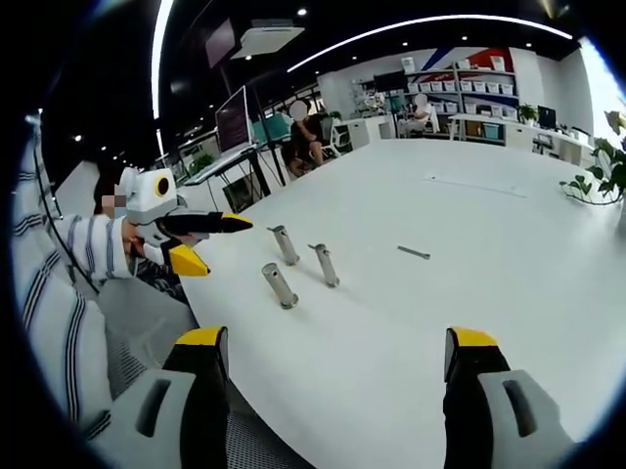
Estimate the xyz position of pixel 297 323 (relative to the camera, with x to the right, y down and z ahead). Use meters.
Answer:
(-0.035, 0.102, 0.233)

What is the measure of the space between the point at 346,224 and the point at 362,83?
597.7cm

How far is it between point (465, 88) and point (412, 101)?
1458 millimetres

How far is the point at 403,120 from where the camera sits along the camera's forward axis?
3.48m

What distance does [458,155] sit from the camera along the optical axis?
60.2 centimetres

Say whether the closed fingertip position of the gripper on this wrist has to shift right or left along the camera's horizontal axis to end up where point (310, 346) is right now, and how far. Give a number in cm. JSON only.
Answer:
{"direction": "left", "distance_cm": 2.1}

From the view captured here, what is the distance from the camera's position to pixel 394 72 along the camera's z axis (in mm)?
2696

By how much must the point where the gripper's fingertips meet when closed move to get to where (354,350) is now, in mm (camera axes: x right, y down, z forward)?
(24, 51, 62)

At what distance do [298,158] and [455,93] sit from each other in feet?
13.27

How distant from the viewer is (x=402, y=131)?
11.815 feet

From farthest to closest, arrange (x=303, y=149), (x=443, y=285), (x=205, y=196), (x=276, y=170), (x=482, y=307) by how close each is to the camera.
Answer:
(x=303, y=149), (x=276, y=170), (x=205, y=196), (x=443, y=285), (x=482, y=307)

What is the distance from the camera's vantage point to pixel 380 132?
3379 mm

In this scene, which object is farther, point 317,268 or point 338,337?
point 317,268

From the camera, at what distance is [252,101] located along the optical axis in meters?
1.59

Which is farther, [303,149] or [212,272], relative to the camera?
[303,149]

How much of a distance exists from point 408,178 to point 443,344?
0.45 meters

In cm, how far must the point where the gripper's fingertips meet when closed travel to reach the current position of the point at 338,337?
9.1

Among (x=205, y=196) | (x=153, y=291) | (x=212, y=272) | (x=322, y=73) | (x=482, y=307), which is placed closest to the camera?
(x=482, y=307)

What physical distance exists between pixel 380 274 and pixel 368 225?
0.13 metres

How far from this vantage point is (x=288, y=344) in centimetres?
21.2

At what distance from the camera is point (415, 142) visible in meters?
0.89

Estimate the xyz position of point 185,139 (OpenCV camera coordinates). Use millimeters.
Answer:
(-3533, -2505, 3841)

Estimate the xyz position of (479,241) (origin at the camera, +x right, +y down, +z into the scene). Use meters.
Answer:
(0.234, 0.004, 0.254)

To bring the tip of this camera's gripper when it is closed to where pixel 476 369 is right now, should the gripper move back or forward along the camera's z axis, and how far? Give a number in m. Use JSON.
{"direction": "back", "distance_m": 0.070}

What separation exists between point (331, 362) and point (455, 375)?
14.3cm

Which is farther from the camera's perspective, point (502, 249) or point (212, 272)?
point (212, 272)

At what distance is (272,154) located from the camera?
185.9 cm
